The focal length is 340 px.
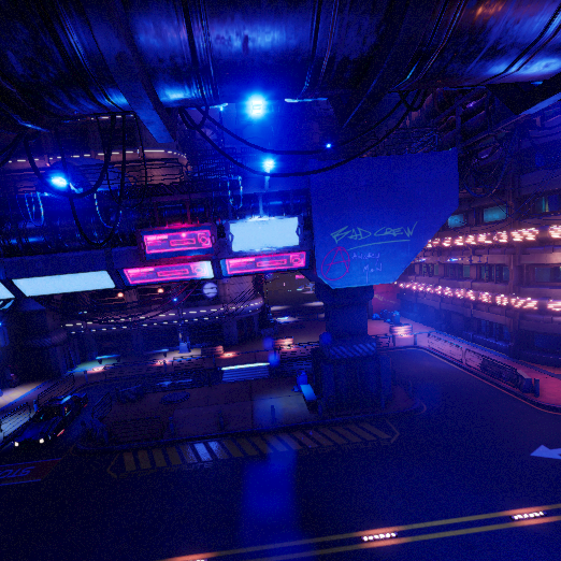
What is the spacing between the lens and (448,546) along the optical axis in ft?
33.8

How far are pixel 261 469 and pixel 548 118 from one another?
20.1m

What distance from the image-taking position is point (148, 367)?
31888 millimetres

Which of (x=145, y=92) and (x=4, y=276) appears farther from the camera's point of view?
(x=4, y=276)

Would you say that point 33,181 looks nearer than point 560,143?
No

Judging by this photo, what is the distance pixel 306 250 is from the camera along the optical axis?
17.3m

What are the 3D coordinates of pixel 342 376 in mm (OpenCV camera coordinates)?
(3621, 5756, 20108)

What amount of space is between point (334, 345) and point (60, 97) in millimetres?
19447

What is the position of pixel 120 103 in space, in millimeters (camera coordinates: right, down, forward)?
(-1119, -1223, 2457)

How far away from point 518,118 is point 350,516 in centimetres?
1746

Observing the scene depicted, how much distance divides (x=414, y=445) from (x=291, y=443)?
19.1 feet

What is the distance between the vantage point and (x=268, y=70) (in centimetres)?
228

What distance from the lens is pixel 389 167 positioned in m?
17.2

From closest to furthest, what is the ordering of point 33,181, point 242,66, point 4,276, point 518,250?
point 242,66
point 4,276
point 518,250
point 33,181

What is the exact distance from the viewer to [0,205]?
49.0ft

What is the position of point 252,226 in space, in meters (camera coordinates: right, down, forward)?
(-1.38, -2.50, 16.50)

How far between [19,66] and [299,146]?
4581cm

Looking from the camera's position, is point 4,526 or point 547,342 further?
point 547,342

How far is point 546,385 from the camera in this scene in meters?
20.9

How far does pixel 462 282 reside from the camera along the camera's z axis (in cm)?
3185

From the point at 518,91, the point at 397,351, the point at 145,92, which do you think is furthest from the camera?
the point at 397,351

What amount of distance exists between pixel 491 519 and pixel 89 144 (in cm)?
4493

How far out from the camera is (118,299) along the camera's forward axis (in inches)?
1444
